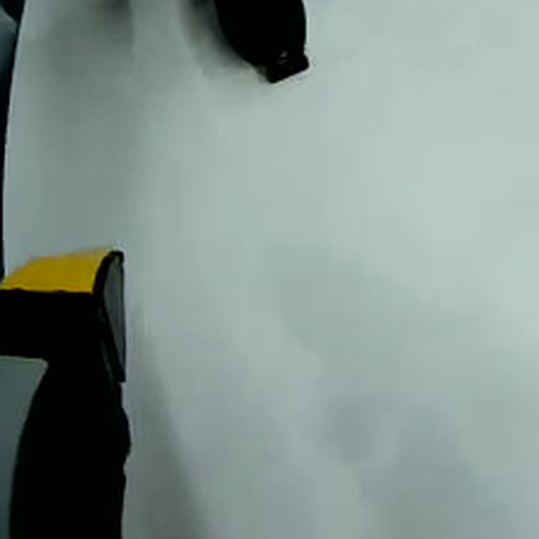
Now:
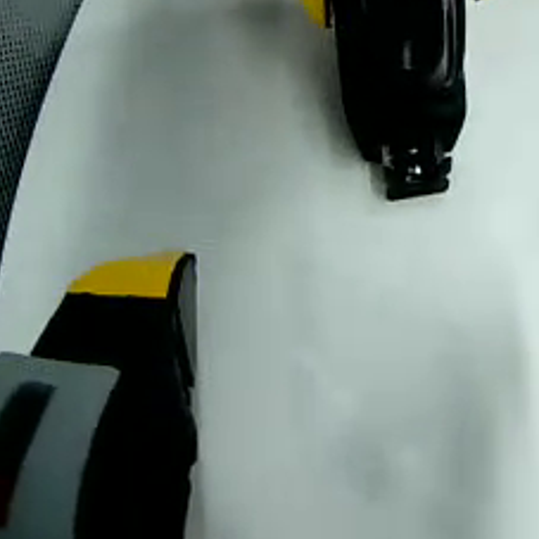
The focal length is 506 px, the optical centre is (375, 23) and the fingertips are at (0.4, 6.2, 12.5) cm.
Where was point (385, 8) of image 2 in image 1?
out of view
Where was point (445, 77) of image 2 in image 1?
out of view
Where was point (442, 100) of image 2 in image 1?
[287, 2]
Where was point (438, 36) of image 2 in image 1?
out of view
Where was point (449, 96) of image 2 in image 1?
out of view
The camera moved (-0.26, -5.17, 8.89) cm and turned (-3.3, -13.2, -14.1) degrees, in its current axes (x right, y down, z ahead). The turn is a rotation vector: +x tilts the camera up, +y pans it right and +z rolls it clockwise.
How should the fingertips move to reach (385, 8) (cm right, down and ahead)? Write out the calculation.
Same point in image 1: out of view, so can't triangulate
Depth by eye ~ 14.9 cm
Right of the camera = (x - centre x) * depth / focal length = (385 - 375) * 14.9 / 506 = 0.3 cm
Down from the camera = (y - centre y) * depth / focal length = (8 - 23) * 14.9 / 506 = -0.4 cm
Offset = (right, down, depth) - fingertips = (0.3, -0.4, 14.9) - (0.4, 6.2, 12.5) = (-0.1, -6.6, 2.4) cm
Between the fingers? no
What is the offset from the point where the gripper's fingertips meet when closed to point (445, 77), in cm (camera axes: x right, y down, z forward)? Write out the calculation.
Same point in image 1: out of view, so can't triangulate
Depth by eye ~ 16.2 cm
Right of the camera = (x - centre x) * depth / focal length = (445 - 375) * 16.2 / 506 = 2.2 cm
Down from the camera = (y - centre y) * depth / focal length = (77 - 23) * 16.2 / 506 = 1.7 cm
Offset = (right, down, depth) - fingertips = (2.2, 1.7, 16.2) - (0.4, 6.2, 12.5) = (1.8, -4.5, 3.7) cm
Between the fingers? no
